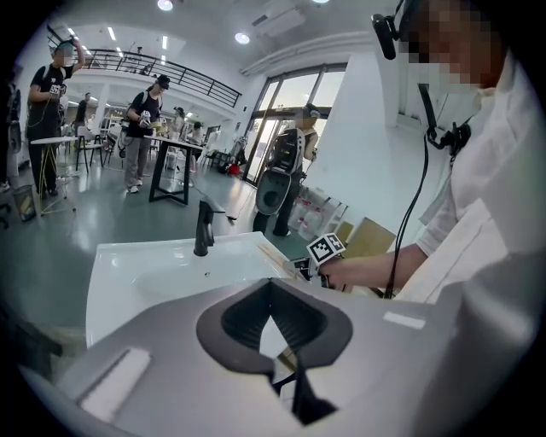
Question: Can you tell how far point <342, 132> is from the camera? Report lengths in m. Digits only.
Answer: 2.05

Question: Compute the norm of the vector from point <241, 161> to point <342, 132>. Report lengths in m. Digits only.
Answer: 3.24

Question: How far is point <241, 161> from where the picture was taken? Report lengths in m. Digits only.
Answer: 4.19

